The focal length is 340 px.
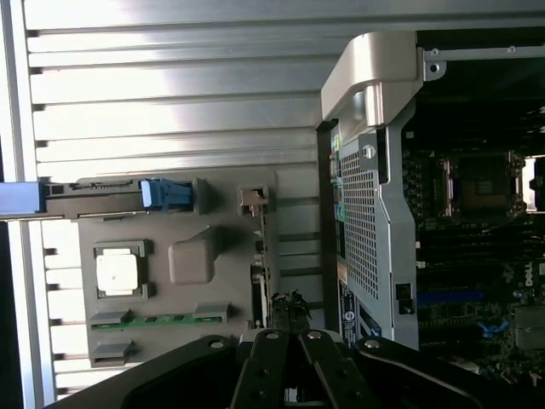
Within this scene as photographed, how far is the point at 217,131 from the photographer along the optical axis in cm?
37.2

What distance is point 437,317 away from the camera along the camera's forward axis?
1.207 feet

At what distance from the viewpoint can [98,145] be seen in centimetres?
37.0

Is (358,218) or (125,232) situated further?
(125,232)

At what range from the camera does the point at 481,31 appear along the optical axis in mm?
208

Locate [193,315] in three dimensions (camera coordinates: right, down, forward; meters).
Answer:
(-0.081, 0.112, 0.348)

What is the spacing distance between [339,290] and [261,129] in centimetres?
19.7

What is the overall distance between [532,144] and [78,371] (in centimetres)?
56.6

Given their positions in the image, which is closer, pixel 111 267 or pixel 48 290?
pixel 111 267

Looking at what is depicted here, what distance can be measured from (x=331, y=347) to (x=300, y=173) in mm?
288

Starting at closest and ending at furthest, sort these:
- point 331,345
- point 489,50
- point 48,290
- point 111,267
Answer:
point 331,345, point 489,50, point 111,267, point 48,290

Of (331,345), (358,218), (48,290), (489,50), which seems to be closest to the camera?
(331,345)

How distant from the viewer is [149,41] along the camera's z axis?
366 mm

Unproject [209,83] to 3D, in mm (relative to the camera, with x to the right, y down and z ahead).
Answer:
(-68, -138, 369)

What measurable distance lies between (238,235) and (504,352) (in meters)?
0.325

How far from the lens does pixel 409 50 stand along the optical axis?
20.5 centimetres

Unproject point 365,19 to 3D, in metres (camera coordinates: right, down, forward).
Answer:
(0.104, -0.210, 0.368)

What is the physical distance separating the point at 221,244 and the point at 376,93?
23.0 cm

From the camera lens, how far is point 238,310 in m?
0.375

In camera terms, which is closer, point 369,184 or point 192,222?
point 369,184

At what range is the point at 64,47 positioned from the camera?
365 millimetres

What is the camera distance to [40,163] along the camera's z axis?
1.214 ft

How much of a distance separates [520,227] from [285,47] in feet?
1.067
